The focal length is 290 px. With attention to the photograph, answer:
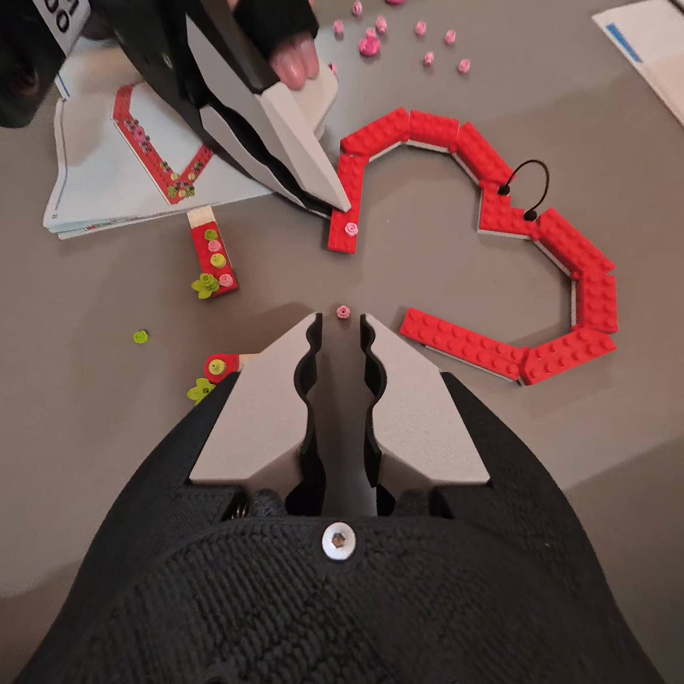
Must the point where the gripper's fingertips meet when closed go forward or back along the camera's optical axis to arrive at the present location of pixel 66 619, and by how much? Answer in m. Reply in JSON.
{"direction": "back", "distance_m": 0.109}

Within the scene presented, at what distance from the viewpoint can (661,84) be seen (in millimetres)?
199

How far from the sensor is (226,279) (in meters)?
0.162

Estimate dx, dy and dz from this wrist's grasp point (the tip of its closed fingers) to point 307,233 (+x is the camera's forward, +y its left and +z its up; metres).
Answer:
(0.028, 0.021, 0.055)

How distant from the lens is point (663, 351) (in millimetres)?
154

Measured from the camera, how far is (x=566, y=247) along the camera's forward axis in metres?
0.161

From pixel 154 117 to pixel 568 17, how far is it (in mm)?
321

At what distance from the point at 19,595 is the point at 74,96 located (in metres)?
0.316

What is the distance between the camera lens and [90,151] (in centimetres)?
20.2

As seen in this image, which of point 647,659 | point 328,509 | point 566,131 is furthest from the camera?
point 566,131

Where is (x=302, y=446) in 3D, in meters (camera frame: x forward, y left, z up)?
(0.071, 0.010, -0.026)

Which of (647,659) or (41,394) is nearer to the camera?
(647,659)

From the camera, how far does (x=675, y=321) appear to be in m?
0.157

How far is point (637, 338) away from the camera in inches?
6.14

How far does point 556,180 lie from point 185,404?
264mm

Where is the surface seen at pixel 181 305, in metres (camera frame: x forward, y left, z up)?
(0.171, 0.096, 0.022)

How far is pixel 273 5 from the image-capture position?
12.4 centimetres

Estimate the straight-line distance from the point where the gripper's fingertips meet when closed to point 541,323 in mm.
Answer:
112

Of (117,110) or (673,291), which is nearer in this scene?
(673,291)

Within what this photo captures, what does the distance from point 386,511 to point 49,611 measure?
16.3 cm

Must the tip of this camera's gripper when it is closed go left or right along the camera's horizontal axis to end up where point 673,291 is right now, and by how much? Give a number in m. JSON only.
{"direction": "right", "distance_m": 0.187}

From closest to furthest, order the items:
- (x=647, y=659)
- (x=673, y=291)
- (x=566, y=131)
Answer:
(x=647, y=659) < (x=673, y=291) < (x=566, y=131)

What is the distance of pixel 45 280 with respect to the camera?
17.9 centimetres

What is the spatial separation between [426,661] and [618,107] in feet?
1.029

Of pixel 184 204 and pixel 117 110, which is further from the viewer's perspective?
pixel 117 110

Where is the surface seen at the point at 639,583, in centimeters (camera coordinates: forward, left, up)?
(12.8, -13.3, -10.7)

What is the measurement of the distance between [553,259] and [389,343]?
5.09 inches
